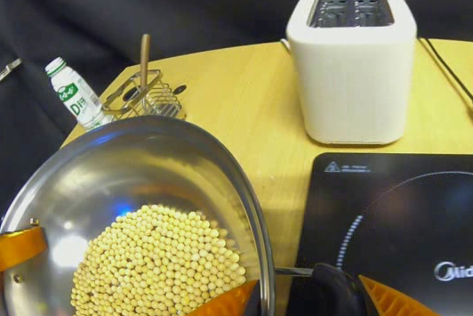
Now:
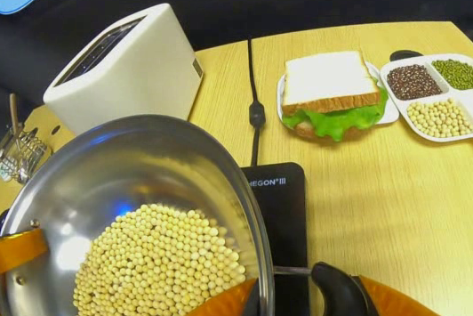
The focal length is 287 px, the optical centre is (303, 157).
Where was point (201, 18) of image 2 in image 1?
hidden
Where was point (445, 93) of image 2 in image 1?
out of view
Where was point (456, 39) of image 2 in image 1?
out of view
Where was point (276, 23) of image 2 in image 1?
[427, 27]
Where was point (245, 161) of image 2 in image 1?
out of view
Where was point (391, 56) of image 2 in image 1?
out of view
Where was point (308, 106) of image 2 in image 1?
out of view
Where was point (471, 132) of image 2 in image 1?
out of view
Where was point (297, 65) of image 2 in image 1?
out of view
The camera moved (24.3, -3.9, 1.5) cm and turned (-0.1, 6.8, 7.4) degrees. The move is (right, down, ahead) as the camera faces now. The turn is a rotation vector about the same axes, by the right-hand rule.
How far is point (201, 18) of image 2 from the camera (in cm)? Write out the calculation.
Match in image 1: hidden, so can't triangulate
Depth ~ 55.9 cm
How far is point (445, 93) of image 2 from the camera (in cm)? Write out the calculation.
Match in image 1: out of view, so can't triangulate
Depth ~ 29.1 cm
